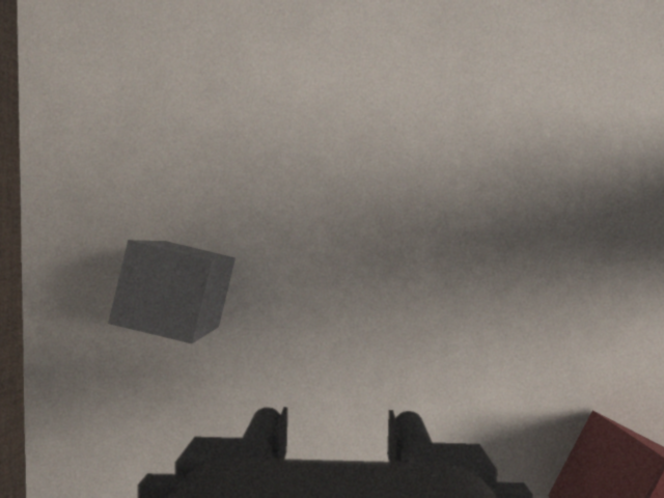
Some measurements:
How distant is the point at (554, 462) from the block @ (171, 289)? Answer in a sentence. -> They're about 24.0cm apart.
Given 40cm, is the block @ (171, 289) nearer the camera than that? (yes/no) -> Yes.
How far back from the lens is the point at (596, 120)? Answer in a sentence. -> I'd estimate 23.7cm.
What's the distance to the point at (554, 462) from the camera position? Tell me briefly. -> Approximately 23.9cm.
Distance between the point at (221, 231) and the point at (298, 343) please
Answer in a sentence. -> I get 8.1cm.
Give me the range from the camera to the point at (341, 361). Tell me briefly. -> Depth: 24.3cm.
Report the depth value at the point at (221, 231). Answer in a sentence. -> I'd say 24.5cm.
